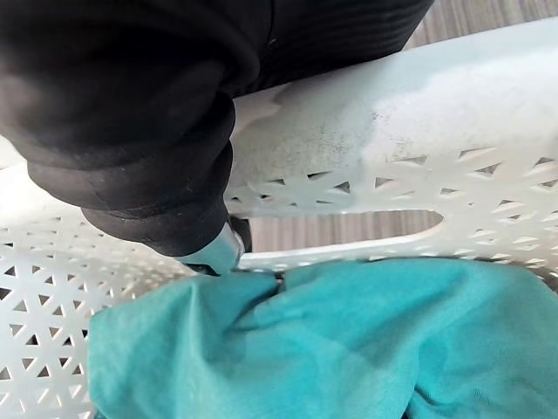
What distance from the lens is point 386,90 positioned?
0.234 ft

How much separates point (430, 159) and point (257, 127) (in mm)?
51

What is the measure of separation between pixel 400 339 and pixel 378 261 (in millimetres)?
38

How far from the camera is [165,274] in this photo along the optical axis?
0.707 ft

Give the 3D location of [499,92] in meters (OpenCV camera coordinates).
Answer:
(0.062, -0.035, 0.070)

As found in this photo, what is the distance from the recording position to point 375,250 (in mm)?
130

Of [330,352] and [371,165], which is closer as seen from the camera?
[371,165]

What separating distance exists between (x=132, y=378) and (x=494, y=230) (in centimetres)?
20.1

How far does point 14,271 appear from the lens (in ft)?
0.547

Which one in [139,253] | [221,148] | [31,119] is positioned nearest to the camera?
[31,119]

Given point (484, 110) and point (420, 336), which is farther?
point (420, 336)

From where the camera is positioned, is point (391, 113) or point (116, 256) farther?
point (116, 256)

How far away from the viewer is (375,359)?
0.421 feet

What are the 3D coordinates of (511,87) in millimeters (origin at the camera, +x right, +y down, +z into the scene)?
(65, -35, 69)

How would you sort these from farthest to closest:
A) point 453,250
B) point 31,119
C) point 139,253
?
point 139,253
point 453,250
point 31,119

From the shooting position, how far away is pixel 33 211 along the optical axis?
0.119 m

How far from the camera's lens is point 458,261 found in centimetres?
12.5

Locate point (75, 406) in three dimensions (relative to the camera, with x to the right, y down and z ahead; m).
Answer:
(-0.133, 0.127, 0.177)

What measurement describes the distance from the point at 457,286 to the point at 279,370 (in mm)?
97

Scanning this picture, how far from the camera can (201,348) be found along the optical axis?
0.144 metres

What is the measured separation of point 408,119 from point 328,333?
0.112 metres

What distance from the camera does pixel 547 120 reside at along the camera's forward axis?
0.069 meters
